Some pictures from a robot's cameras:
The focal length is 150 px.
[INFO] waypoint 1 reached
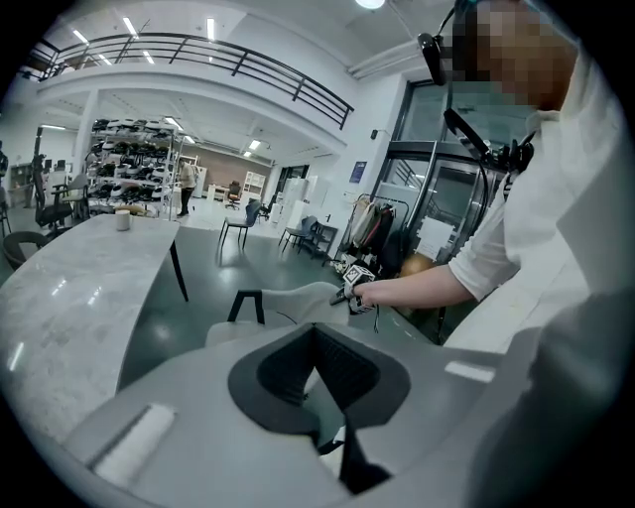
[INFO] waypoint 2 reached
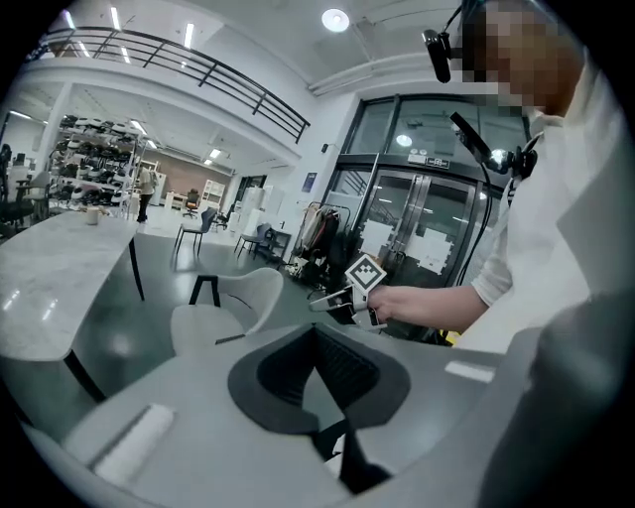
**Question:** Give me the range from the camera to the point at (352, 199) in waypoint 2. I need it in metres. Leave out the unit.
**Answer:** 3.13

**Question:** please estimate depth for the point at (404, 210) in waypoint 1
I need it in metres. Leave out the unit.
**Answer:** 2.61

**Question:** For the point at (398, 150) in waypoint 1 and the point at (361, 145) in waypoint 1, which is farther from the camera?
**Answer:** point at (361, 145) in waypoint 1

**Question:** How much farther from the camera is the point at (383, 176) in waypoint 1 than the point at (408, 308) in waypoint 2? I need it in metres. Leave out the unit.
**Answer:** 2.70

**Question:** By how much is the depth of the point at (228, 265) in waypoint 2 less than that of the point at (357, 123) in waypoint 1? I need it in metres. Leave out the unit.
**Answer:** 0.48

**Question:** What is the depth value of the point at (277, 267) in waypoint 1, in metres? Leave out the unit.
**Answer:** 2.45

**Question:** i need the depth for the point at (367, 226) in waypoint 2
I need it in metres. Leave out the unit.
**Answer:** 2.88

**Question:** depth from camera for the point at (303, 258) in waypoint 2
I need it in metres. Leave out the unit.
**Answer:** 3.12

